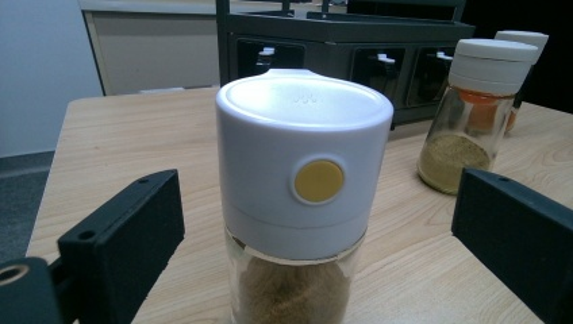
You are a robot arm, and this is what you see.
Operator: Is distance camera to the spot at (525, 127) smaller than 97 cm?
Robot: yes
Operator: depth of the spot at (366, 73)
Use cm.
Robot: about 39.4 cm
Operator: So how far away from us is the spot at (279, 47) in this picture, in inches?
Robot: about 15.2 in
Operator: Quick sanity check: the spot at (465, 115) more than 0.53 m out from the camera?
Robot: no
